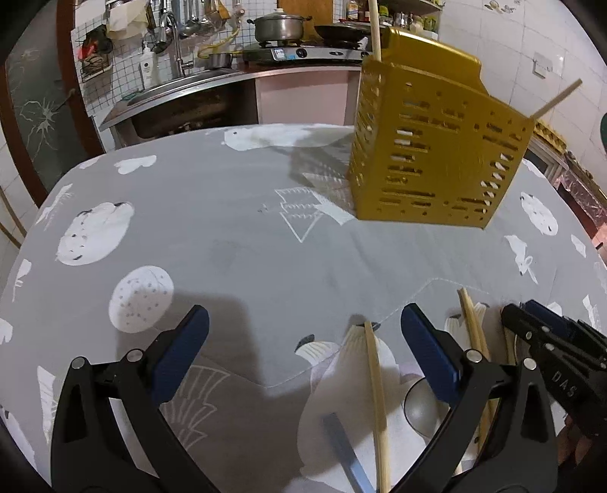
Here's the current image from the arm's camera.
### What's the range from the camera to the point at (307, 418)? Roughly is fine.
10 cm

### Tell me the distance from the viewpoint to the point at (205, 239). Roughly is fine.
18 cm

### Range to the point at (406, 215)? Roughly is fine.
19 cm

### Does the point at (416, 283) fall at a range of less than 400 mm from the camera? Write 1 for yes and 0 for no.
1

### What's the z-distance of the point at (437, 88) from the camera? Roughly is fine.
11 cm

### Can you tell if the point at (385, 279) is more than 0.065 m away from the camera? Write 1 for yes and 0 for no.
1

